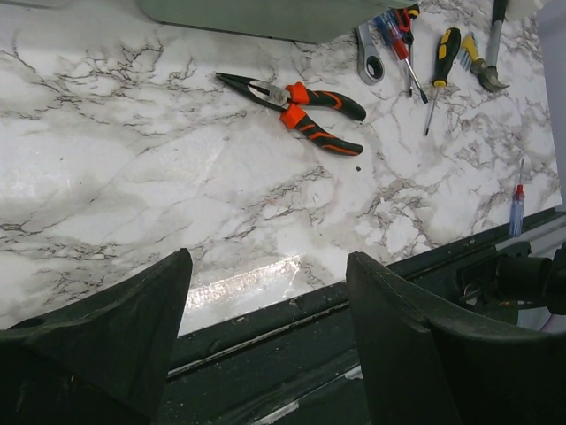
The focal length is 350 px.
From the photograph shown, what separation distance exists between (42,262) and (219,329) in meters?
0.137

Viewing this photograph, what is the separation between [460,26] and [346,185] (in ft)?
1.112

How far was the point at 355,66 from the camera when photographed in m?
0.382

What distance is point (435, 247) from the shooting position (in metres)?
0.439

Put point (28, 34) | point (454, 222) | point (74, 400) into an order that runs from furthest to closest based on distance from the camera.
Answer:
1. point (454, 222)
2. point (28, 34)
3. point (74, 400)

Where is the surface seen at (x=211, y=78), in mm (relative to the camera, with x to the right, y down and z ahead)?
(-62, -117, 291)

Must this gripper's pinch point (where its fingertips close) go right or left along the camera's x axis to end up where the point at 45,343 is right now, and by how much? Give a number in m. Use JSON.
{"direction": "left", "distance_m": 0.036}

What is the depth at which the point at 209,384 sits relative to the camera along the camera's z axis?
0.907 ft

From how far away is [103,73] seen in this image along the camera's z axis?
0.811ft

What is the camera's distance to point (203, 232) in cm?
28.0

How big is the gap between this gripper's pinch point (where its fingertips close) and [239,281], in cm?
15.3

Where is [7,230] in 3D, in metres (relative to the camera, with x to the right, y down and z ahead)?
(-0.173, 0.009, 0.213)

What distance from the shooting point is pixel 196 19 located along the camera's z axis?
0.268 m

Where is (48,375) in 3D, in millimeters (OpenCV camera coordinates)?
(-42, 28, 60)

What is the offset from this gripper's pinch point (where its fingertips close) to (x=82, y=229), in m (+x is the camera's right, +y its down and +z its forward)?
(-0.132, -0.010, 0.085)

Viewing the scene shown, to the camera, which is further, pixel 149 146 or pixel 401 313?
pixel 149 146

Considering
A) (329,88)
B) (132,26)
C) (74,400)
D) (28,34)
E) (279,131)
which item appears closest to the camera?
(74,400)

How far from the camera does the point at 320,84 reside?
35.4 centimetres

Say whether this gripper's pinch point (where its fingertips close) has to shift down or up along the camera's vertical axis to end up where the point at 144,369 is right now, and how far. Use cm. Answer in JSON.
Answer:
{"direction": "down", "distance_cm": 2.6}

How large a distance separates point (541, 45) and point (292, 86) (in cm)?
62.0

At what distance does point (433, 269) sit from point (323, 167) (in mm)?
210

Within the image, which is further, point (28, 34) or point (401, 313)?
point (28, 34)

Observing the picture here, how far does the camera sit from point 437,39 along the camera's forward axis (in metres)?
0.468

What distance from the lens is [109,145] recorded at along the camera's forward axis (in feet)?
0.808

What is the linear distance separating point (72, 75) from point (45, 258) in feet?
0.411

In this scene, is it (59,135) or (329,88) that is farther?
(329,88)

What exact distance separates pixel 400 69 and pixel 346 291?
27.7 centimetres
